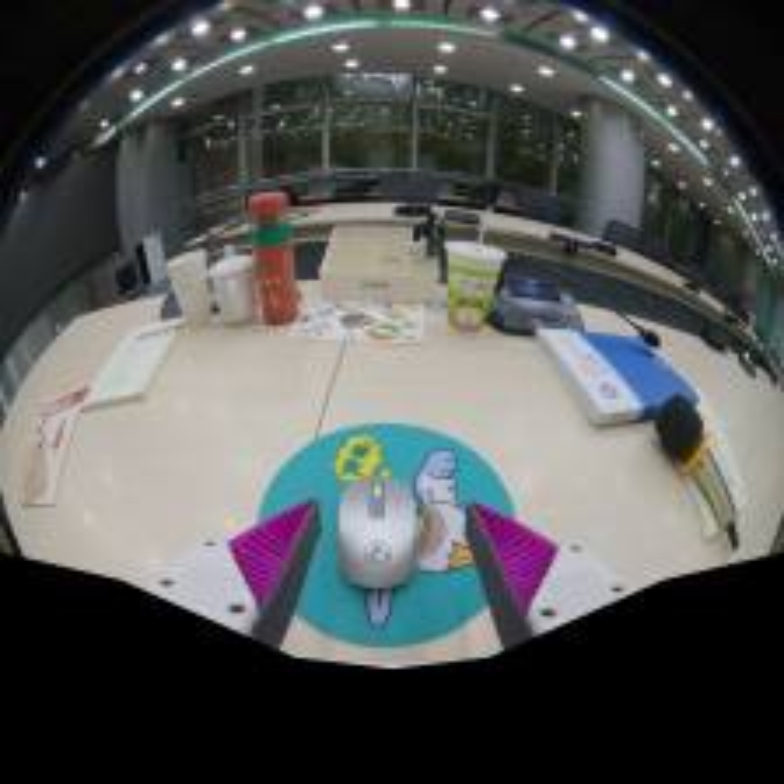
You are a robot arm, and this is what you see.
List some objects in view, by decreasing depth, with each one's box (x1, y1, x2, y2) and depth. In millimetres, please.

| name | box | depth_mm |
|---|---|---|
| black microphone | [550, 231, 616, 256] | 1330 |
| sticker sheet | [290, 301, 424, 346] | 508 |
| white paper cup | [210, 256, 259, 326] | 430 |
| black microphone | [528, 259, 662, 350] | 429 |
| green and white paper cup | [444, 242, 508, 332] | 394 |
| red thermos bottle | [248, 192, 298, 326] | 377 |
| blue and white box | [536, 329, 700, 424] | 355 |
| teal round mouse pad | [259, 424, 514, 648] | 276 |
| silver computer mouse | [336, 476, 420, 588] | 190 |

